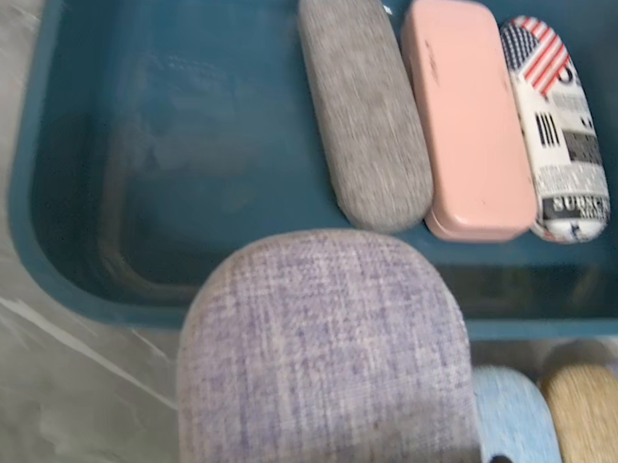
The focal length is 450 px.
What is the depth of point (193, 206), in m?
0.26
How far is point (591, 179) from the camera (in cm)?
29.8
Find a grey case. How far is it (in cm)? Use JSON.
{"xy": [368, 116], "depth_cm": 26.2}
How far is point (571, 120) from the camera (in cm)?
31.0
